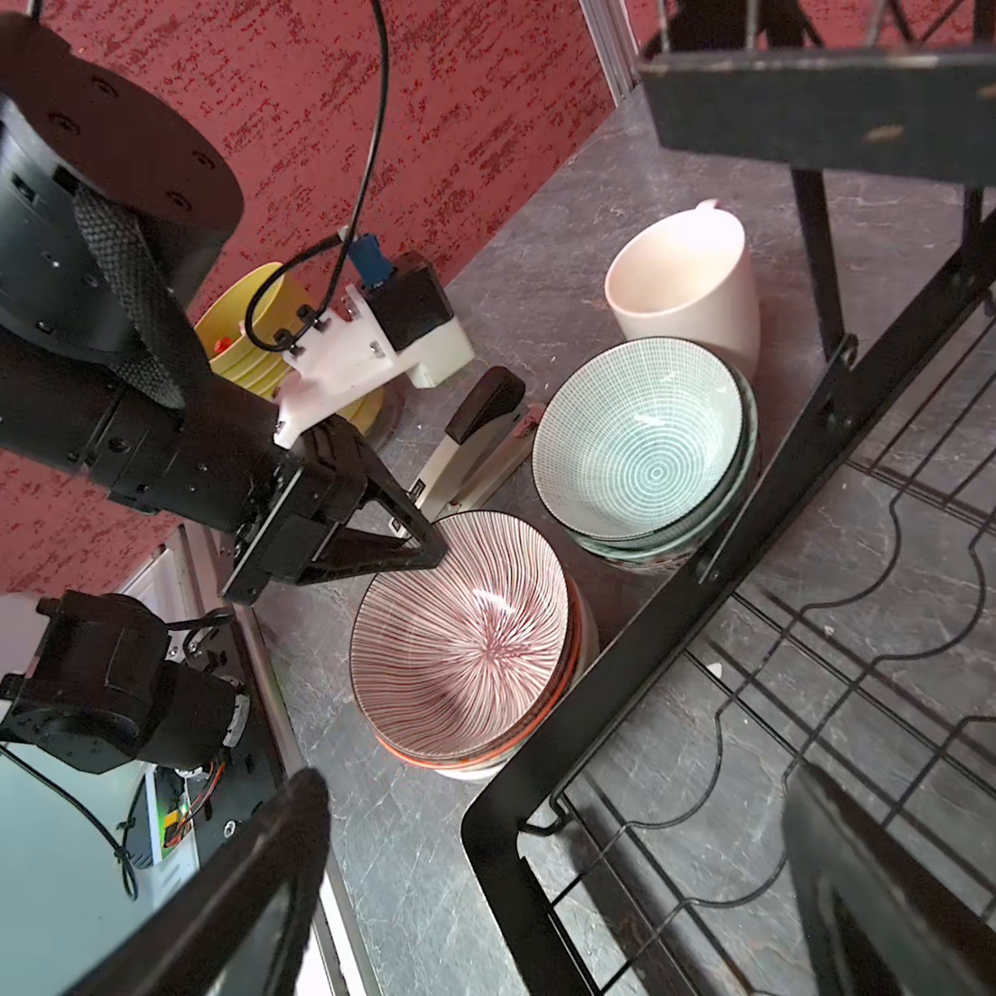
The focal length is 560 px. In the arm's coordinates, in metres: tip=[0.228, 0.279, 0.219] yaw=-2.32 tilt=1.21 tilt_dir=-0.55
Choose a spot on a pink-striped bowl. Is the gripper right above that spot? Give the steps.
Pink-striped bowl: pixel (461, 631)
Going straight down, the gripper lands at: (770, 907)
Error right in the image ≈ -0.125 m
Error up in the image ≈ 0.118 m
Image right, in the arm's axes = (cos(yaw), sin(yaw)) = (cos(-2.32), sin(-2.32)) = (-0.681, -0.732)
Image up, in the arm's axes = (-sin(yaw), cos(yaw)) = (0.732, -0.681)
Move = error right × image right + error up × image up = -0.125 × (-0.681, -0.732) + 0.118 × (0.732, -0.681) = (0.172, 0.011) m
Goal = tip + move = (0.228, 0.279) + (0.172, 0.011) = (0.400, 0.290) m
Distance to move = √(0.172² + 0.011²) = 0.172 m
Lined up (within 0.02 m)? 0.172 ≥ 0.02, so no
